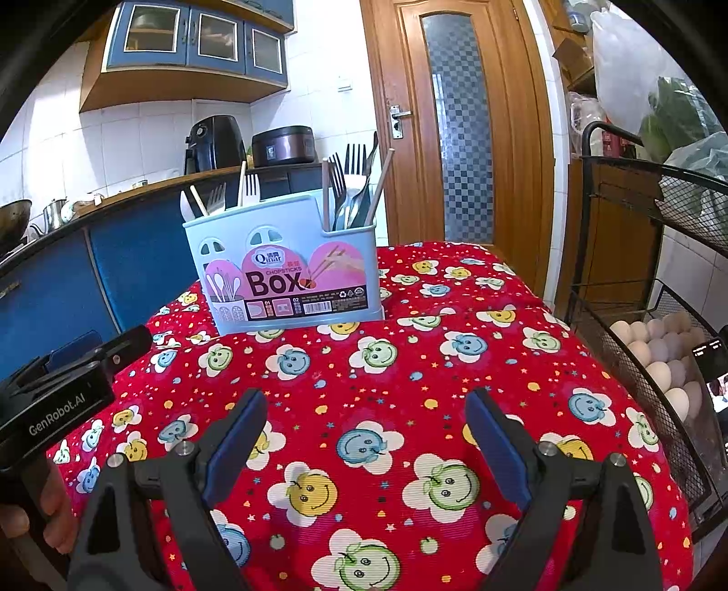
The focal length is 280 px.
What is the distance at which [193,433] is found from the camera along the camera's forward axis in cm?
16.2

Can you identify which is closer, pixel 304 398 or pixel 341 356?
pixel 304 398

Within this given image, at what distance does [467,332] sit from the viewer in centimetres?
23.0

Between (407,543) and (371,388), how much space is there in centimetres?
11.4

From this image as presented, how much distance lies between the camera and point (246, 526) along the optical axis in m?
0.106

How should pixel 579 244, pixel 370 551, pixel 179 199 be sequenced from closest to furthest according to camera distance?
pixel 370 551 < pixel 579 244 < pixel 179 199

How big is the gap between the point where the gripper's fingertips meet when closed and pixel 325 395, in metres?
0.075

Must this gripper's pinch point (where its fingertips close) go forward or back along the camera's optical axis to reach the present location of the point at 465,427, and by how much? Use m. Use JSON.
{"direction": "forward", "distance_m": 0.020}

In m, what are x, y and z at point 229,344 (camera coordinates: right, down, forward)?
(-0.132, 0.028, 0.247)

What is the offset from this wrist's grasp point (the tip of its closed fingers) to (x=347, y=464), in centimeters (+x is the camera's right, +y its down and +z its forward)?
(-1.1, 4.7, 1.2)

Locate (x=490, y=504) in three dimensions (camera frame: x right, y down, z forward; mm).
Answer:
(62, 93, 104)

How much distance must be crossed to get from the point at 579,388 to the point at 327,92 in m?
1.620

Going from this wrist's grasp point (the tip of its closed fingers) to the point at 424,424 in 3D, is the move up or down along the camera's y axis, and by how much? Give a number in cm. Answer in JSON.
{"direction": "down", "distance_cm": 3.0}

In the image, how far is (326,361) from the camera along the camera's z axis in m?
0.228

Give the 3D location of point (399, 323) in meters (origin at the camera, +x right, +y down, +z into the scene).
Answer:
(0.031, 0.006, 0.251)

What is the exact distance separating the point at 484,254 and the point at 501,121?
1.063 m

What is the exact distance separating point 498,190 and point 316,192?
3.946ft

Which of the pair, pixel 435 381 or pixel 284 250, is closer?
pixel 435 381

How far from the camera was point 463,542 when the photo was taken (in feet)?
0.297

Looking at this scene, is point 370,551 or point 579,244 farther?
point 579,244

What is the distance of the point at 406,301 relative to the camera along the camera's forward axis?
1.068 ft

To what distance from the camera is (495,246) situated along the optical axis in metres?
1.268

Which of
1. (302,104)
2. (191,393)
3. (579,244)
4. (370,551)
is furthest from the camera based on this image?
(302,104)

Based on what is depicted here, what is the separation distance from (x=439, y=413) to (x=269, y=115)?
1.784m

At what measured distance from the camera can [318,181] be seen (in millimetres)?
1260

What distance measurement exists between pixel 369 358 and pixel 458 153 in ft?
4.185

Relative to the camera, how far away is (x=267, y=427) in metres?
0.170
